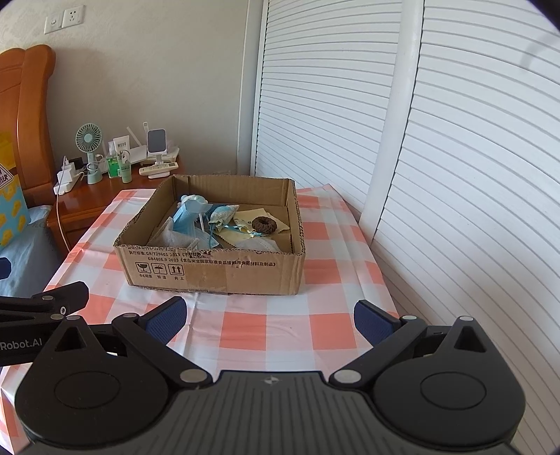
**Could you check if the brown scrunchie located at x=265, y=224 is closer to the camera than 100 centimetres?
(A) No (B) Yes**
(B) Yes

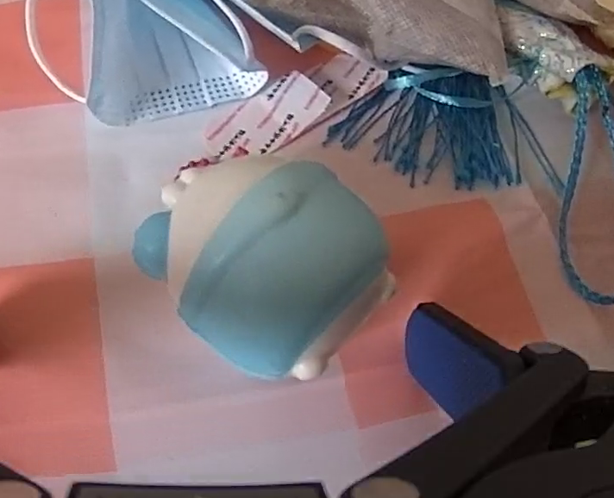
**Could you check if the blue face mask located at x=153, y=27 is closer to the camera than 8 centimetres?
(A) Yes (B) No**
(B) No

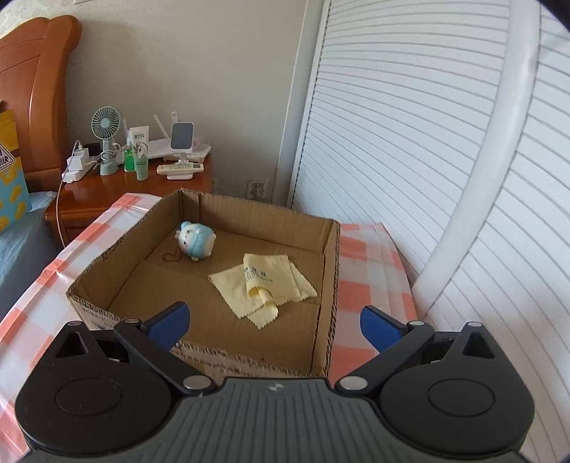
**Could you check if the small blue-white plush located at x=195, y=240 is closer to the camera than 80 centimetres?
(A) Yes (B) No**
(A) Yes

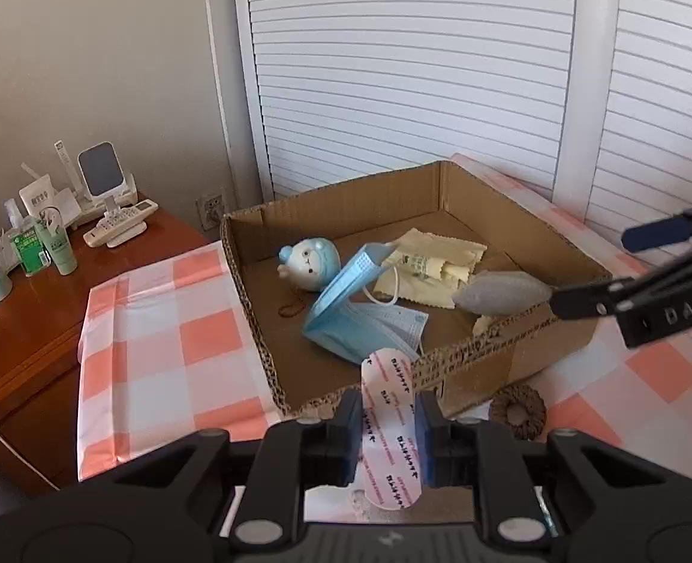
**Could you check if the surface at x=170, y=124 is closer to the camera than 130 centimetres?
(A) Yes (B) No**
(A) Yes

